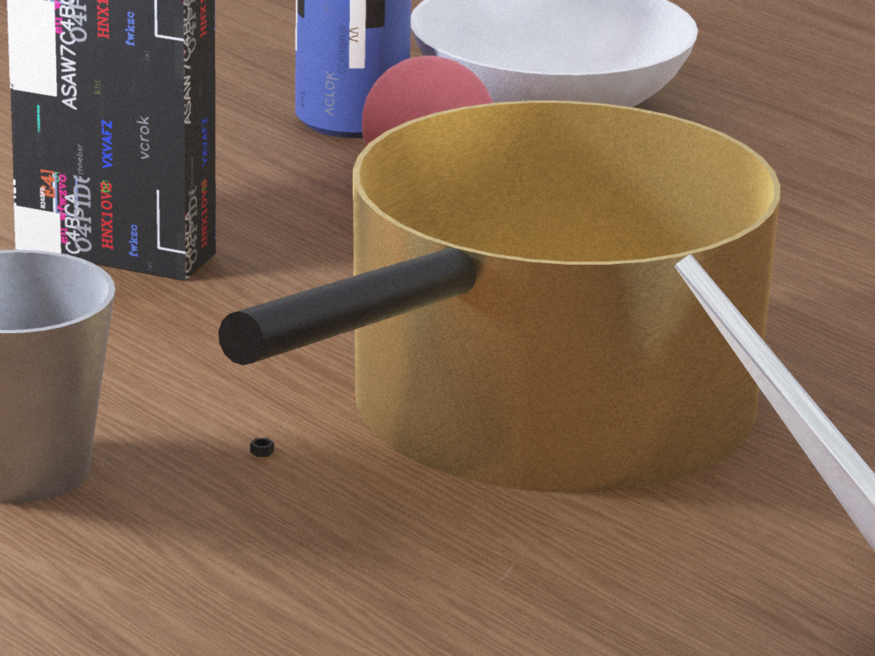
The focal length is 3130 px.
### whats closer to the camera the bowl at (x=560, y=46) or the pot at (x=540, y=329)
the pot

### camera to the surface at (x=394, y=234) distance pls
1.41 m

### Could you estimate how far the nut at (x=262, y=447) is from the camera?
1.44 m

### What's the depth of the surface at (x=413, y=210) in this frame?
1.54 m

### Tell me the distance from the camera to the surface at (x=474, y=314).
1.39 m

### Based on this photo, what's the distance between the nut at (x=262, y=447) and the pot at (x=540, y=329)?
0.15 m

